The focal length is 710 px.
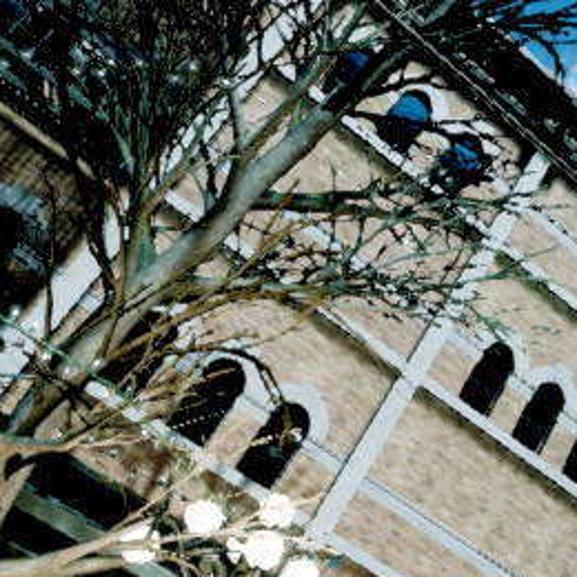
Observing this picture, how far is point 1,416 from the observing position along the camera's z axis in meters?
8.06

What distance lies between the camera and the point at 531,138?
2.73 meters

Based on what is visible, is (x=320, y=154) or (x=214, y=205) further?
(x=320, y=154)

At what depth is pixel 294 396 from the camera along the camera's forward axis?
9.15 meters

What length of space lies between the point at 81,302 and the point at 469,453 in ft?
17.4

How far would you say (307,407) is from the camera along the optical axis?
912 cm

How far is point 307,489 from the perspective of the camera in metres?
8.81

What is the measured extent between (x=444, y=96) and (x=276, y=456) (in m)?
5.96

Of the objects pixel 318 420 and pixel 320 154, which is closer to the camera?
pixel 318 420

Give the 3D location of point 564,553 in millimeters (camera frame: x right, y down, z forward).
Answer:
(3954, 3791, 9233)

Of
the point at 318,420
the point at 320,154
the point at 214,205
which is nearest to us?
the point at 214,205

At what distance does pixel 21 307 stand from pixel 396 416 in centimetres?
464

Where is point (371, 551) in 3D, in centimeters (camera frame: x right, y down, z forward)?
(107, 341, 871)

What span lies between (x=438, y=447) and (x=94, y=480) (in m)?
4.36

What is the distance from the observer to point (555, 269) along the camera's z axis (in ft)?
35.0

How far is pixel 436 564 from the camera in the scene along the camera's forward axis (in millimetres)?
8814

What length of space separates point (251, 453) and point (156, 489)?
4.08 ft

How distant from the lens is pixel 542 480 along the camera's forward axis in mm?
9523

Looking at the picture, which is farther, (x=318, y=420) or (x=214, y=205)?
(x=318, y=420)

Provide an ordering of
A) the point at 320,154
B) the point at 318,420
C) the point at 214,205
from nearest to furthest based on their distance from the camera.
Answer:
the point at 214,205
the point at 318,420
the point at 320,154

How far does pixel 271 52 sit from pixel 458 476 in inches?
246

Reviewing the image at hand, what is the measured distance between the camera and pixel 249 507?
8.60 m

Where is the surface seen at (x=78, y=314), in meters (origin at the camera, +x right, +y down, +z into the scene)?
(-2.39, 0.40, 8.95)
